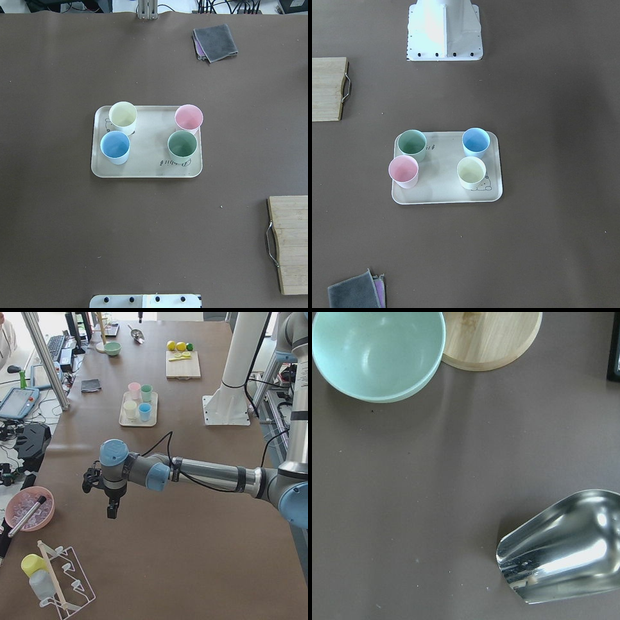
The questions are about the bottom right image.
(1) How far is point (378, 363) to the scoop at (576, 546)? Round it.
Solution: ~30 centimetres.
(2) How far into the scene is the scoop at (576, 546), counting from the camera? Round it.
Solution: ~30 centimetres.
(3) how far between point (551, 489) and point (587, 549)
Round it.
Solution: ~7 centimetres.
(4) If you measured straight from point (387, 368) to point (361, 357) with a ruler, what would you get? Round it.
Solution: ~3 centimetres.
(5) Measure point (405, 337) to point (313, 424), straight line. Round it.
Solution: ~15 centimetres.
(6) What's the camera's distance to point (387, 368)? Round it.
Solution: ~34 centimetres.
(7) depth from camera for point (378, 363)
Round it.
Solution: ~34 centimetres.
